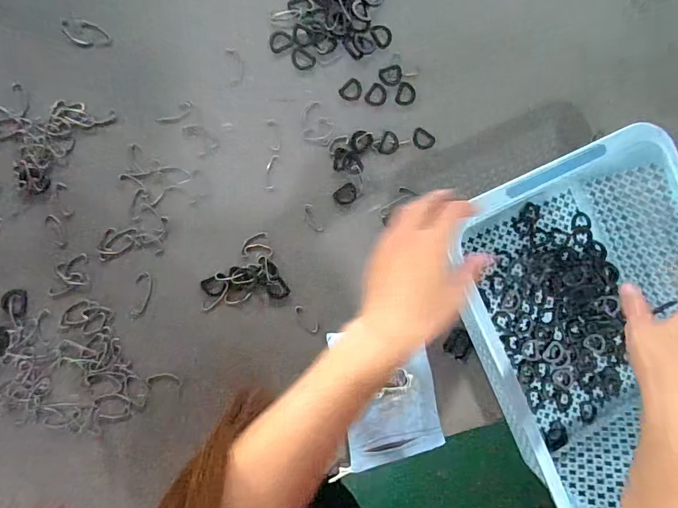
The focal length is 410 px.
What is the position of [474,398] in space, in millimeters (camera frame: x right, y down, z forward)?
(174, 187, 533)

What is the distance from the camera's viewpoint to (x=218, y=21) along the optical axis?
0.490 m

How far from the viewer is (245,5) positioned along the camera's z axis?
1.636 feet

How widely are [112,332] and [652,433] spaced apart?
1.662 ft

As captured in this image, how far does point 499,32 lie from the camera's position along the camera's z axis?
1.804 ft

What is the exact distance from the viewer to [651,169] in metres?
0.481

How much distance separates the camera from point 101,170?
457 millimetres

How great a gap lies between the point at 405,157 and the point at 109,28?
37.4cm

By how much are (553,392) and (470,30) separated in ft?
1.622

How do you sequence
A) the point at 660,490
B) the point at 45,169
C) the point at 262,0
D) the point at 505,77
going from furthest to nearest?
the point at 505,77 → the point at 262,0 → the point at 45,169 → the point at 660,490

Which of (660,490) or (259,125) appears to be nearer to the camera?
(660,490)

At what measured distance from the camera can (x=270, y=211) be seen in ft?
1.600

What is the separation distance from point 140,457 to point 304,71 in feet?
1.574

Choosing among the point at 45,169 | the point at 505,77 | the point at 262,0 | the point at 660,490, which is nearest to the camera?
the point at 660,490

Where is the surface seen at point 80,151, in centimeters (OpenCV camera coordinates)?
(-28.6, -11.3, 45.7)

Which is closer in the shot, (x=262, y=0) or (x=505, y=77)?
(x=262, y=0)

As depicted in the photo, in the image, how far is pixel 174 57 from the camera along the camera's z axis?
479 millimetres

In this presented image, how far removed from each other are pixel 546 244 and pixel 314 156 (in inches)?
12.99

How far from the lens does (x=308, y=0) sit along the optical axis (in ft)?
1.671

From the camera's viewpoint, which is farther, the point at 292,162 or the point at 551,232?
the point at 551,232

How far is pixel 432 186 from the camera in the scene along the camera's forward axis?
1.755 feet

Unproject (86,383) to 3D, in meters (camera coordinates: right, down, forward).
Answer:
(-0.274, 0.141, 0.449)

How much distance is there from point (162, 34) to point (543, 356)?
2.039ft
